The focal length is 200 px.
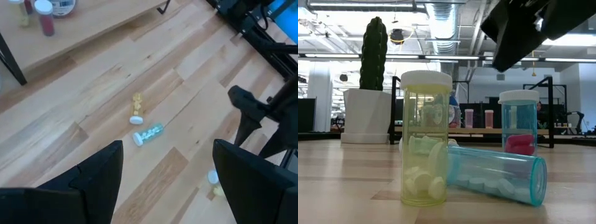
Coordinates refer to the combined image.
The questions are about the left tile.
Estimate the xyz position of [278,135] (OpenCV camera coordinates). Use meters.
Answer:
(0.230, 0.042, 0.351)

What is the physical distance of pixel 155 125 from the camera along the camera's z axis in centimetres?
42.7

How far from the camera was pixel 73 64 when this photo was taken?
1.400ft

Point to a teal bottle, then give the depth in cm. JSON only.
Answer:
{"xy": [148, 133], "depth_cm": 41.3}

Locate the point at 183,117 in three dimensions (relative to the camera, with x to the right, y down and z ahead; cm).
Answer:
(8.1, 1.2, 46.5)

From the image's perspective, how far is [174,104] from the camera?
0.470m

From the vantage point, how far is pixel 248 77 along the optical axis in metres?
0.581

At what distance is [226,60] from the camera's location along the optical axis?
22.72 inches

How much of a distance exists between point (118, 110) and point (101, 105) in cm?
3.8

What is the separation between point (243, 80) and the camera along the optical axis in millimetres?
568

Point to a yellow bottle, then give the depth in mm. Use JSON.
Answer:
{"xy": [136, 109], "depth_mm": 429}

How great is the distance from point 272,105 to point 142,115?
0.242m

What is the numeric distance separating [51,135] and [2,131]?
7.8cm

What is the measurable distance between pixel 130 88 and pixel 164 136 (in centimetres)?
13.0

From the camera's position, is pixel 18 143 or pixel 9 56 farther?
pixel 18 143

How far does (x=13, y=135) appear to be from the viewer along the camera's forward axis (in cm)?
34.5

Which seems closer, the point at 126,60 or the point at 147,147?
the point at 147,147

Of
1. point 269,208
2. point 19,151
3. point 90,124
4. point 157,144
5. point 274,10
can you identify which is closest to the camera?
point 269,208

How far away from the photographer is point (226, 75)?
55.6 centimetres
